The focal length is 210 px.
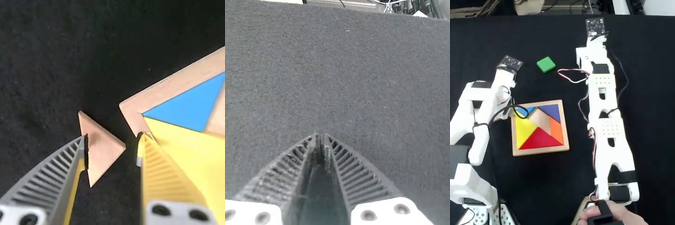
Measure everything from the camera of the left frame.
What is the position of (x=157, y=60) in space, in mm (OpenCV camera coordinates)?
(25, -28, 118)

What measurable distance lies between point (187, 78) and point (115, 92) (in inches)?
1.56

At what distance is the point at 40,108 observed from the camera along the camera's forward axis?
12.7cm

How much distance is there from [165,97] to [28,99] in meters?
0.080

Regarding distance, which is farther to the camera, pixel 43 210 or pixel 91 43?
pixel 91 43

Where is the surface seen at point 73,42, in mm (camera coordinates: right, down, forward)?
(-21, -39, 117)

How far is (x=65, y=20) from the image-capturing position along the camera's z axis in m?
0.114

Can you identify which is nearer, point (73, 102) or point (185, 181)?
point (185, 181)

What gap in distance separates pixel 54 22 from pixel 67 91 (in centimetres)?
3.8

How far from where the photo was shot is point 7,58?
0.394 feet

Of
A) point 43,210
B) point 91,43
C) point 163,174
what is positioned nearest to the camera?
point 43,210

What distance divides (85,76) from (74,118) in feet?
0.085

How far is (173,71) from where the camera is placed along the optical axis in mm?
119

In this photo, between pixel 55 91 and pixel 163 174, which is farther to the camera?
pixel 55 91

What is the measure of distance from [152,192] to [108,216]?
7.0 centimetres

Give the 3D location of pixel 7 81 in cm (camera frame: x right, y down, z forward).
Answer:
(-6.2, -1.8, 12.3)

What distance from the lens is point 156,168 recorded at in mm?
100

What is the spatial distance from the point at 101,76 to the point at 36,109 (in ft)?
0.146

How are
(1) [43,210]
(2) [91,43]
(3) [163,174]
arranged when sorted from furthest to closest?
(2) [91,43]
(3) [163,174]
(1) [43,210]

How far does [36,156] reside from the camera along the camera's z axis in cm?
13.3

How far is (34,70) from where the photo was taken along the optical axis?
12.1 cm

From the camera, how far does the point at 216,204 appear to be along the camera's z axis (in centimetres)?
13.2

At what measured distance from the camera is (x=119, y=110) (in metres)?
0.126
